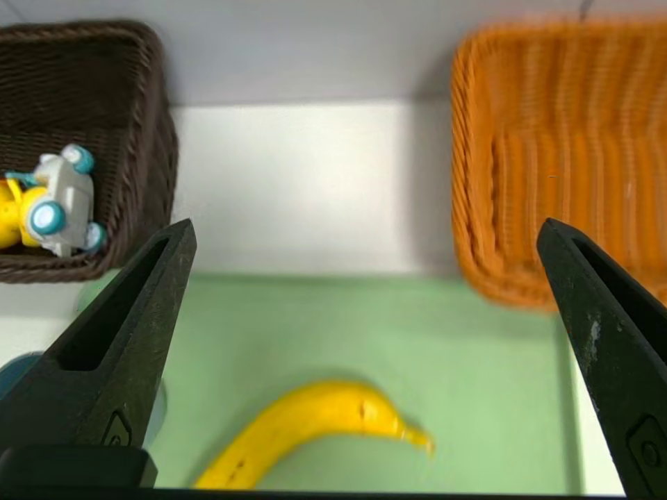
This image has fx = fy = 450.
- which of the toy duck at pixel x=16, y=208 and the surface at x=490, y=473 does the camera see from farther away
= toy duck at pixel x=16, y=208
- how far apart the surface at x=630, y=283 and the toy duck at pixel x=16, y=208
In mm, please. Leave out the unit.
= 405
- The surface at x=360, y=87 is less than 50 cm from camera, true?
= Yes.
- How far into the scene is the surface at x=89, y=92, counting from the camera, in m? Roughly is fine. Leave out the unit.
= 0.39
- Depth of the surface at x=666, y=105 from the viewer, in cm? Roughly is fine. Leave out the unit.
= 34
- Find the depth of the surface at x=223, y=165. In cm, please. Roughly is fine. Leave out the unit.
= 41
